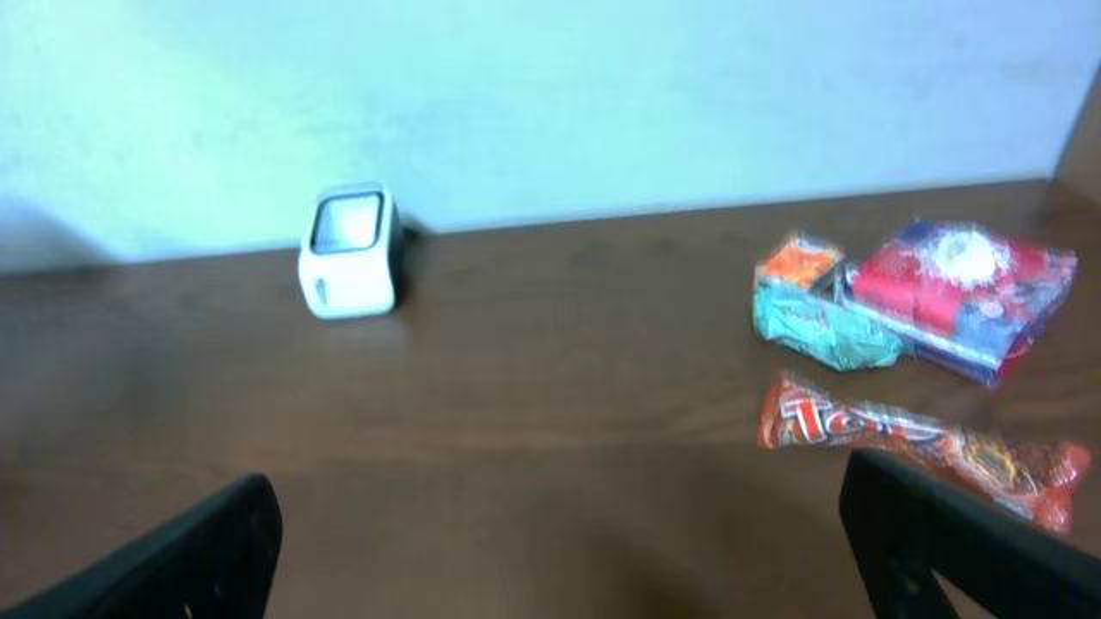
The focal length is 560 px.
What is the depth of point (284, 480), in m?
0.401
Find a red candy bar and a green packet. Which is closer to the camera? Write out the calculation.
Red candy bar: at (1026, 475), depth ≈ 32.1 cm
Green packet: at (800, 320), depth ≈ 44.5 cm
Comparison: 32.1 < 44.5
Closer to the camera: red candy bar
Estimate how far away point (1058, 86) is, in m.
0.594
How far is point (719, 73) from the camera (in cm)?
58.0
